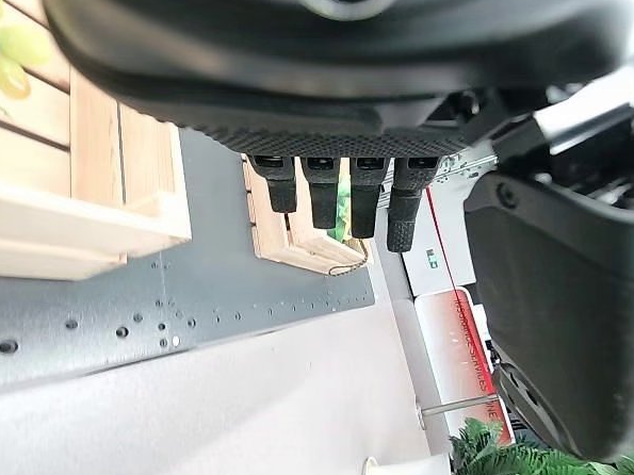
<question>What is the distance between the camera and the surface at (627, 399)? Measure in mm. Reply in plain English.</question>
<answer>Roughly 61 millimetres.</answer>
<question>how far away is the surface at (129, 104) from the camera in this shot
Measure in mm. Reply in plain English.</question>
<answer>The depth is 59 millimetres.</answer>
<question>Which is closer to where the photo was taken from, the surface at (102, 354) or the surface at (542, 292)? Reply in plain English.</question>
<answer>The surface at (542, 292), I think.</answer>
